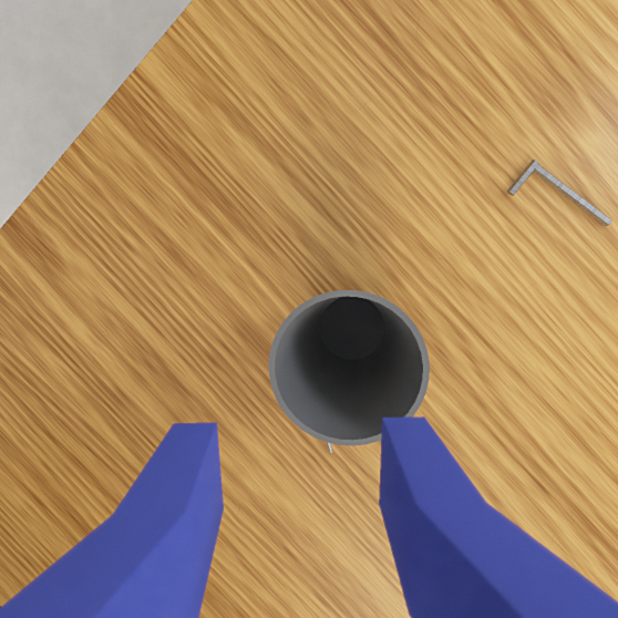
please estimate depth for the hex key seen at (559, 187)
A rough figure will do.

28 cm

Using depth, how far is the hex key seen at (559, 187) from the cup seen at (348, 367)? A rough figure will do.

18 cm

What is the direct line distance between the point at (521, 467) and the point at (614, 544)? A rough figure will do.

9 cm

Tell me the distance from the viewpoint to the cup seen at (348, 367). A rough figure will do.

30 cm

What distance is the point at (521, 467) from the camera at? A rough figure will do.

31 cm

